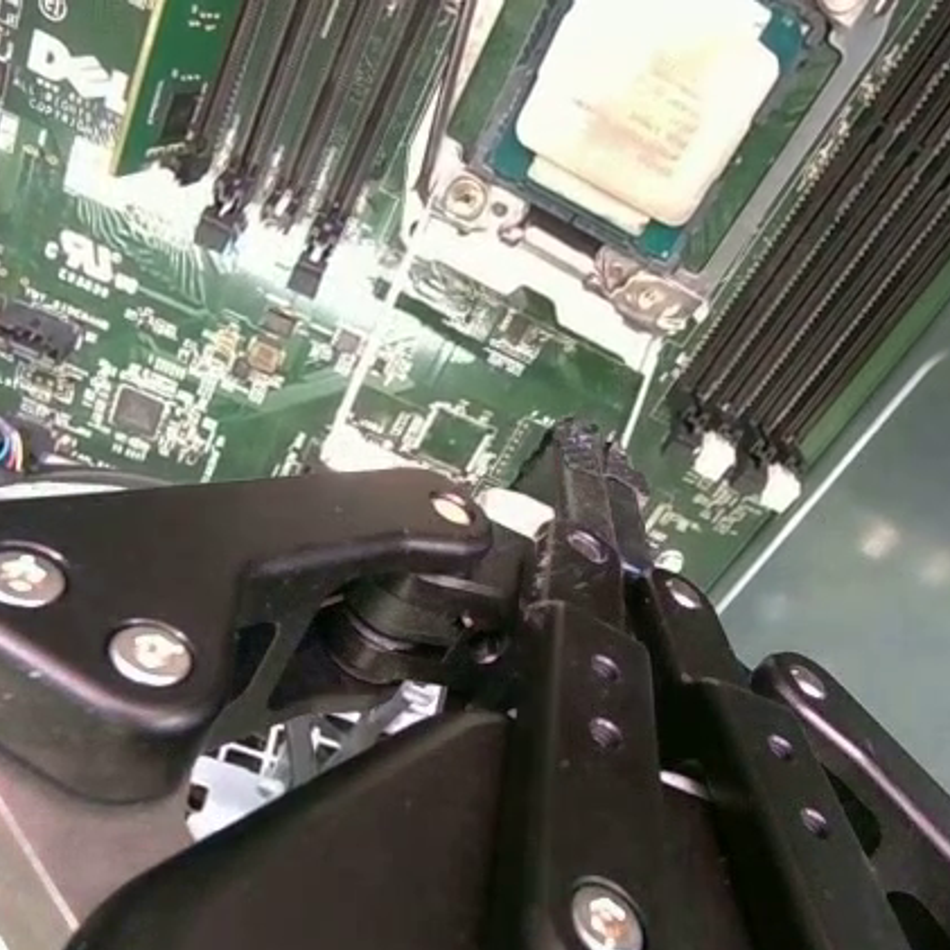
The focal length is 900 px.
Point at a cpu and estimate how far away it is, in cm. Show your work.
Pixel: (655, 102)
Edge pixels: (552, 40), (741, 143)
Size in pixels = sqrt((741 - 552)**2 + (143 - 40)**2) = 215 px
True size ~ 4.4 cm
Depth = focal length * true size / size in pixels = 900 * 4.4 / 215 = 18.4 cm
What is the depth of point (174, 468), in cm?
23.4
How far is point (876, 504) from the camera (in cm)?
21.5
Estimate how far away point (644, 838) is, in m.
0.072
